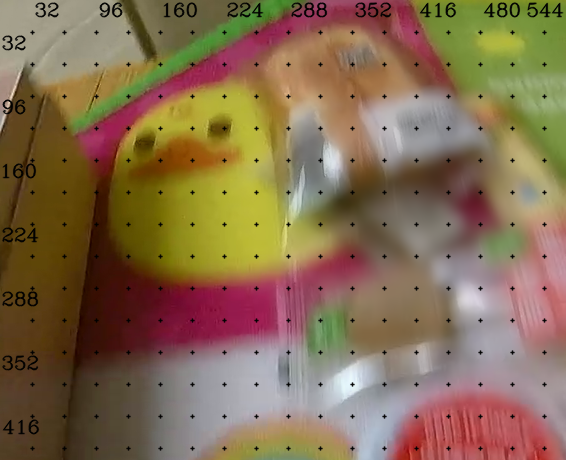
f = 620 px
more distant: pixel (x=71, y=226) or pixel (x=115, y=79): pixel (x=115, y=79)
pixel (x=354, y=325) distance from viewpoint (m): 0.178
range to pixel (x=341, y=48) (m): 0.230
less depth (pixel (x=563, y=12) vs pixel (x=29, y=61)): pixel (x=563, y=12)
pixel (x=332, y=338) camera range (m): 0.180
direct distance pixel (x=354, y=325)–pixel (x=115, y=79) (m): 0.228
